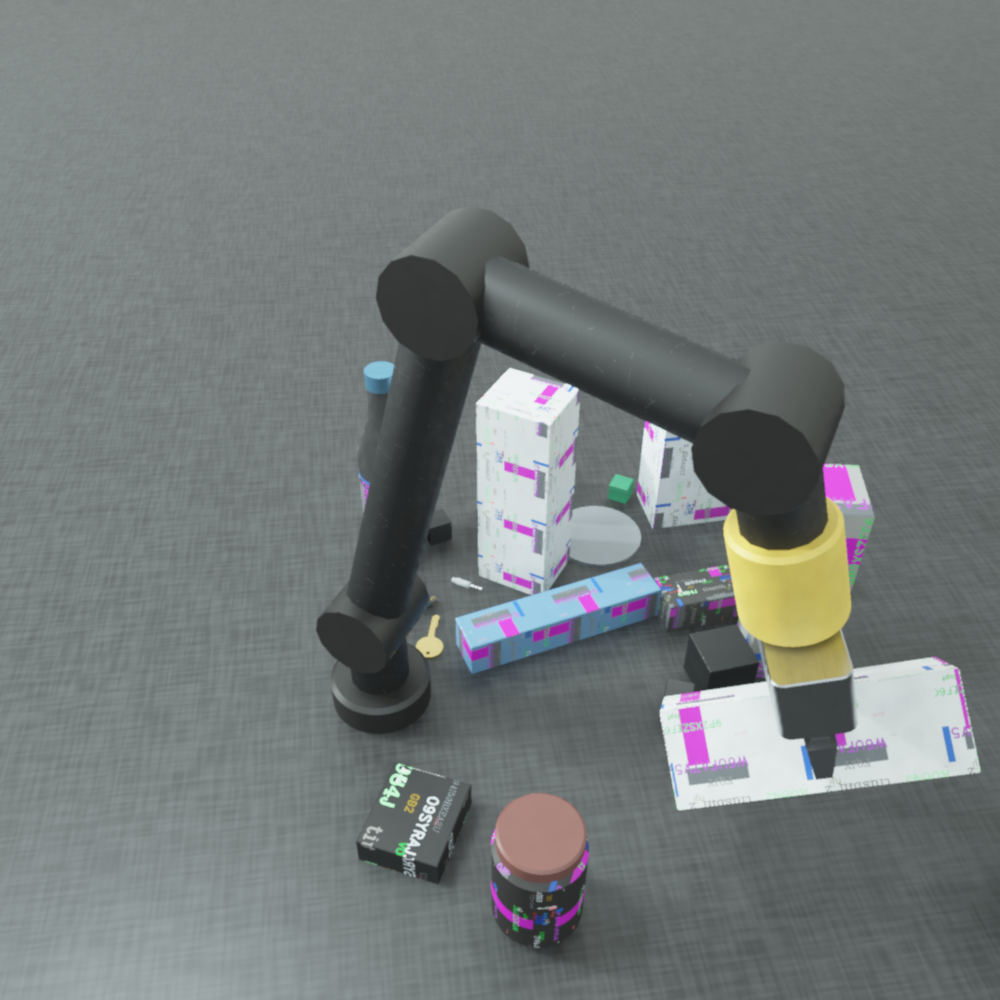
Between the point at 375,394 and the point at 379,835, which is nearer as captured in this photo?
the point at 379,835

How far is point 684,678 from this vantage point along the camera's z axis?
962 millimetres

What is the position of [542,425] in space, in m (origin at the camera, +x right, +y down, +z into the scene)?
(0.038, -0.066, 0.904)

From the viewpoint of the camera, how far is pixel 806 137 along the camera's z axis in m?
2.034

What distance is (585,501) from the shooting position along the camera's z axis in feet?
3.810

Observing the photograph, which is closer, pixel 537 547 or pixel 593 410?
pixel 537 547

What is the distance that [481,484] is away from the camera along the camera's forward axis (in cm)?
98.5

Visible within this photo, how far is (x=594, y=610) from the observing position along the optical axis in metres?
0.979

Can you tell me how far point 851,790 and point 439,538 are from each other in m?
0.482

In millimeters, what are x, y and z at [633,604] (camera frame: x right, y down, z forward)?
(131, 103, 997)

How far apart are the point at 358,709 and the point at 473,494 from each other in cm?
35.1

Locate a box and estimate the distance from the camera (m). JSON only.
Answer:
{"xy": [761, 764], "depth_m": 0.701}

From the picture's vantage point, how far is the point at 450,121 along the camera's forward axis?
209.5 centimetres

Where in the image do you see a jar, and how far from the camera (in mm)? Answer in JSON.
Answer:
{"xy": [538, 869], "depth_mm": 696}

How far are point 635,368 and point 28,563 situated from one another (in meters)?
0.785

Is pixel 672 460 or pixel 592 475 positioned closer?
pixel 672 460

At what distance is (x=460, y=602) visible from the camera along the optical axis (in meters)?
1.038

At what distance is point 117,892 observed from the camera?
794 millimetres

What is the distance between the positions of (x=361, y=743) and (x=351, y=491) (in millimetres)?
356
